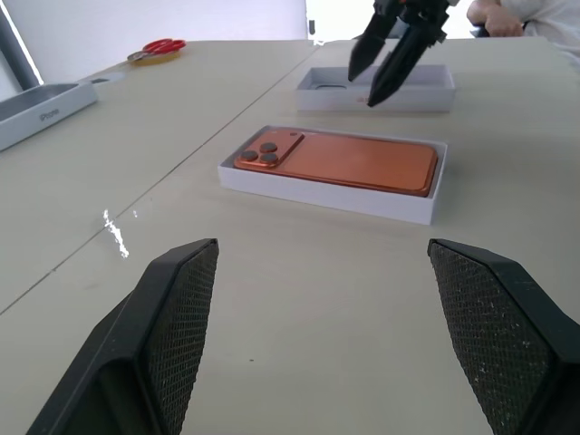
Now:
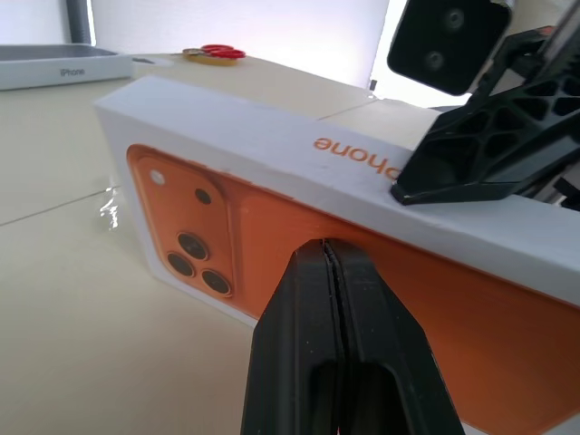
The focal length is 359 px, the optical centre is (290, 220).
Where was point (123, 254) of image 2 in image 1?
[175, 237]
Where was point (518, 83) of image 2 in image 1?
[401, 35]
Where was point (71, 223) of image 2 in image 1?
[125, 230]
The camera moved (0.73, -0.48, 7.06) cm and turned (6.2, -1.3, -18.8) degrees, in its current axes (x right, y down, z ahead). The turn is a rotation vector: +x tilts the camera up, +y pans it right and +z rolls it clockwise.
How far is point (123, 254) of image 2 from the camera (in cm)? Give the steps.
In image 1: (175, 237)
Lens distortion: small
With the camera's turn undone = (175, 237) rotated by (-6.2, 1.3, 18.8) degrees = (178, 239)
Disparity in x = 178 - 123 = 55 px
Pixels from centre = 178 - 290 = -112 px
Depth = (focal length × move right - pixels from centre × move ahead) / disparity = (359 × 0.73 - (-112) × 7.06) / 55 = (262.07 - (-790.72)) / 55 = 1052.79 / 55 = 19.1 cm
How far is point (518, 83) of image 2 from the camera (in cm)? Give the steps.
In image 1: (401, 35)
Lens distortion: small
With the camera's turn undone = (401, 35) rotated by (-6.2, 1.3, 18.8) degrees = (451, 124)
Disparity in x = 451 - 518 = -67 px
Pixels from centre = 451 - 290 = 161 px
Depth = (focal length × move right - pixels from centre × move ahead) / disparity = (359 × 0.73 - 161 × 7.06) / (-67) = (262.07 - 1136.66) / (-67) = -874.59 / (-67) = 13.1 cm
